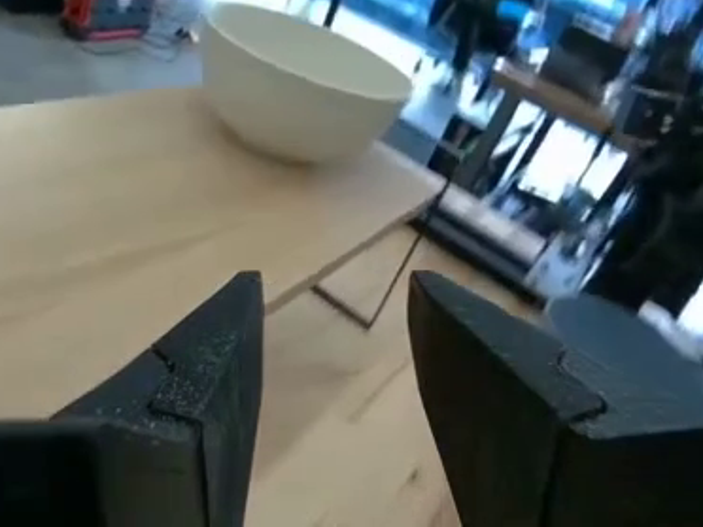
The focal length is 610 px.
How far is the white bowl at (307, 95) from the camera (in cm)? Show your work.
Real size ≈ 13.0 cm
Edge pixels: (202, 59), (392, 122)
Size in the image = √((392 − 202)² + (122 − 59)²) = 200 px
Depth = focal length × real size ÷ size in the image = 610 × 13.0 ÷ 200 = 39.6 cm
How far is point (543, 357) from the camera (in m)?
0.072
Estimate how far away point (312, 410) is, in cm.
45.2
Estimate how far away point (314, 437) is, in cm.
43.2
